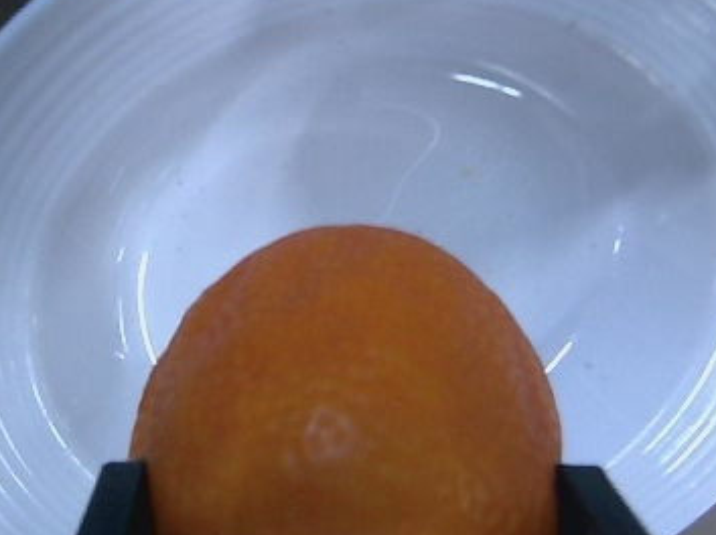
Q: What is the distance between the camera and point <100, 430> (m)?
A: 0.232
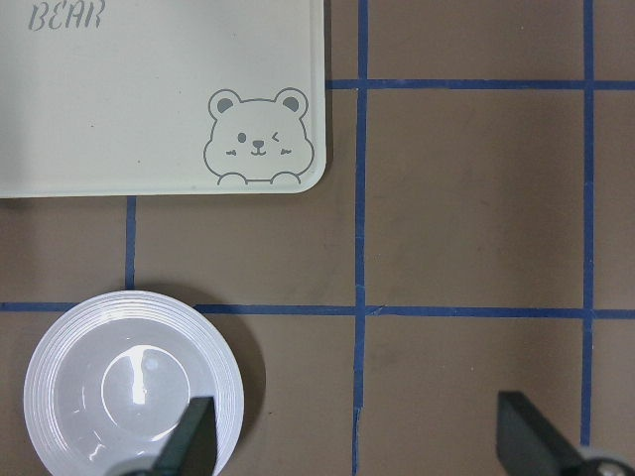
Q: What is the distance between the camera and point <565, 84> (m)?
A: 0.483
